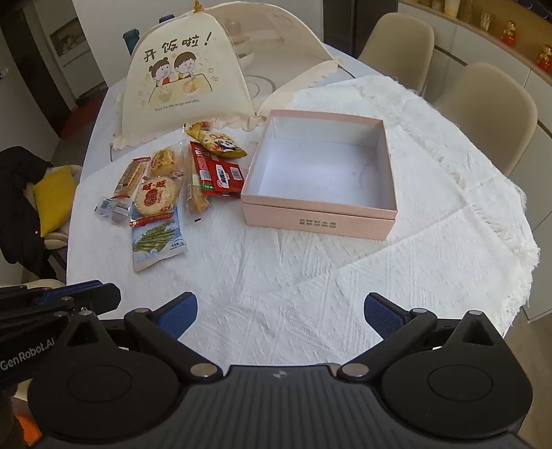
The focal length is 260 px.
Query: Guess how far the spot at [70, 212] is from the lens. A rough figure will do.
Result: 869 millimeters.
Query: Estimate depth: the spot at [100, 97]. A rough figure will do.
Result: 2566 millimeters.
Query: which one is more distant the spot at [284, 219] or the spot at [478, 137]
Result: The spot at [478, 137].
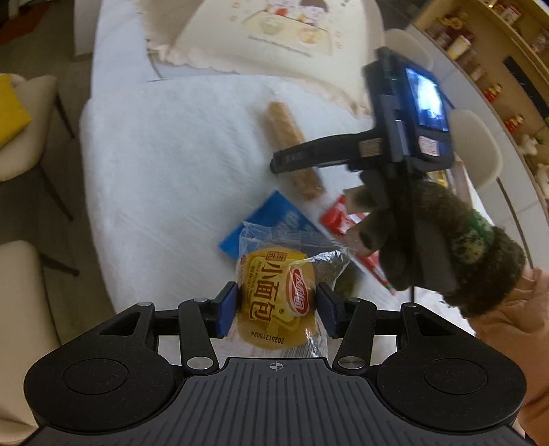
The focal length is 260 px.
Query: Guess how far the spot at [441, 229] is from the lens. A rough figure will do.
Result: 136 millimeters.
Query: Estimate depth: the spot at [227, 230]. A rough figure will do.
Result: 255 millimeters.
Query: which one is more distant the spot at [277, 106] or the spot at [281, 315]
Result: The spot at [277, 106].
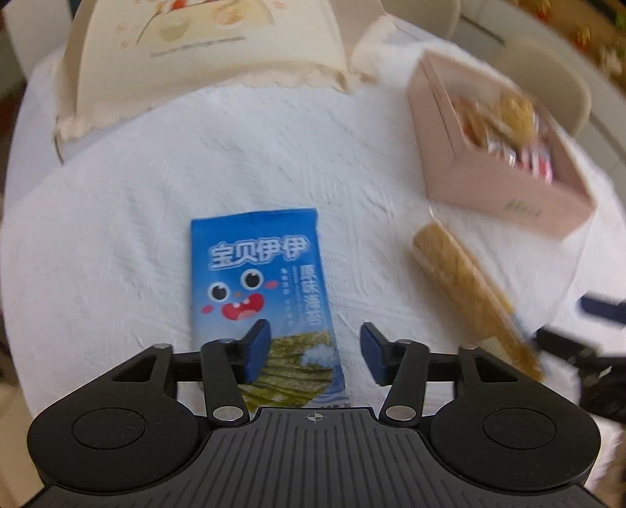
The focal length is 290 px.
Query: Guess how far the spot at [512, 371] is from the lens. A rough figure will do.
Result: 70 millimeters.
Query: Estimate depth: the spot at [551, 335]. A rough figure will do.
Result: 133 millimeters.
Query: which one is more distant the spot at [110, 139] or the spot at [227, 349]
Result: The spot at [110, 139].
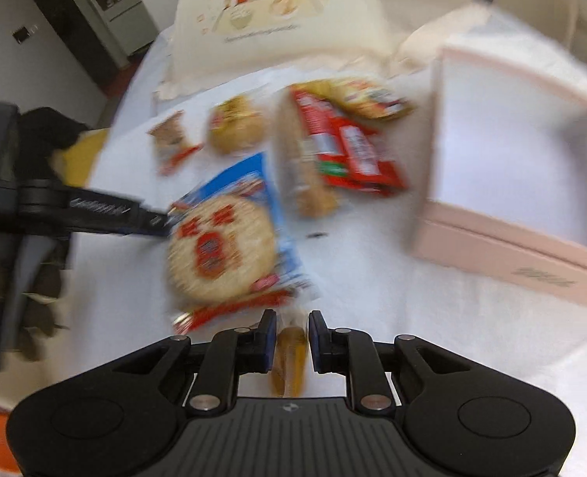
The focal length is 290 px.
Query: Guess how far the spot at [208, 66] is from the lens. A rough figure will do.
Result: 366 millimeters.
Query: Estimate depth: the spot at [228, 277]. A rough figure will do.
Result: 174 millimeters.
Query: which one is more distant the spot at [86, 271] or the spot at [232, 36]
Result: The spot at [232, 36].
